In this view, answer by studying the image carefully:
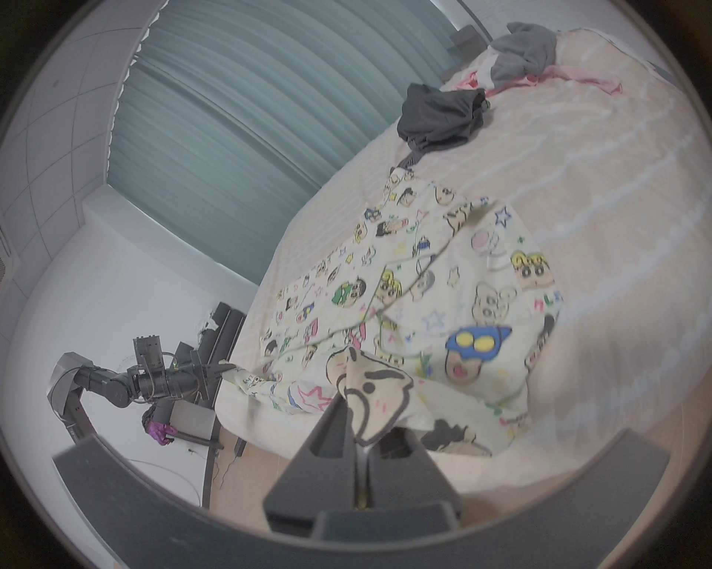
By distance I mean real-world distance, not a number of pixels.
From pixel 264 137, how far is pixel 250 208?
691 millimetres

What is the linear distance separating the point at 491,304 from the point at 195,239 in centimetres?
271.5

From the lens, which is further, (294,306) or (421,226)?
(294,306)

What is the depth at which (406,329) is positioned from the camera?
0.206m

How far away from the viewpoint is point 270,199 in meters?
1.617

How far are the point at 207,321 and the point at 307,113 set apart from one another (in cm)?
226.4

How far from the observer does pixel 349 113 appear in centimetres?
111.4

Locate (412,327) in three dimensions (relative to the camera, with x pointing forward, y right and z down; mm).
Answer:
(202, 63, 47)

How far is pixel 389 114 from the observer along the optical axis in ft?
3.642

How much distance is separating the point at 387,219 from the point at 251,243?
206.5 cm

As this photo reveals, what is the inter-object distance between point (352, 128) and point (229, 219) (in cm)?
146.9

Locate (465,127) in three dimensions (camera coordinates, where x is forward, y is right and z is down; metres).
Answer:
(0.291, 0.227, -0.323)

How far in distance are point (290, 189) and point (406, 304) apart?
1709 mm

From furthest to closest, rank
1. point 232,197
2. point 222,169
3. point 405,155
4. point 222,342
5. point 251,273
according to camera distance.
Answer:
point 251,273
point 222,342
point 232,197
point 222,169
point 405,155

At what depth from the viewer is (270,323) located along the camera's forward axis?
1.854ft

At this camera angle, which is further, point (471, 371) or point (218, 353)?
point (218, 353)

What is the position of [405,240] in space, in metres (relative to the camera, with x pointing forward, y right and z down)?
(0.297, 0.080, -0.070)

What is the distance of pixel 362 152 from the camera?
102.0 centimetres

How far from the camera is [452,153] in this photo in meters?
0.328

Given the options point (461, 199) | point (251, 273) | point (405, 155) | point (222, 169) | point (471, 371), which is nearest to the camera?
point (471, 371)

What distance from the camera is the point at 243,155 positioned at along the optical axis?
128.1 centimetres

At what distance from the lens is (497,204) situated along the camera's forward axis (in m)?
0.184

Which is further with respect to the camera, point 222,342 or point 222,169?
point 222,342
